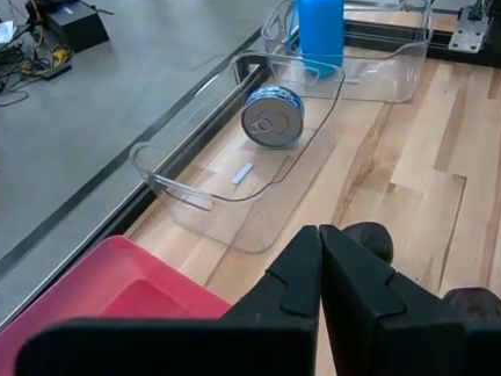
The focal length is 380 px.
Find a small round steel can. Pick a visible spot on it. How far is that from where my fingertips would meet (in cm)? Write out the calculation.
Where the fingertips would meet: at (319, 238), depth ~ 11.0 cm
Small round steel can: at (273, 116), depth ~ 50.8 cm
Forward = object depth - fingertip depth = 50.8 - 11.0 = 39.8 cm
Right of the fingertips ~ -2.6 cm
Down from the fingertips ~ -9.5 cm
Total distance = sqrt(forward**2 + right**2 + down**2) = sqrt(39.8**2 + (-2.6)**2 + (-9.5)**2) = 41.0 cm
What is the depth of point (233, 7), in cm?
308.7
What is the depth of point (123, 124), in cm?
209.9
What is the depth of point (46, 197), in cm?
175.5
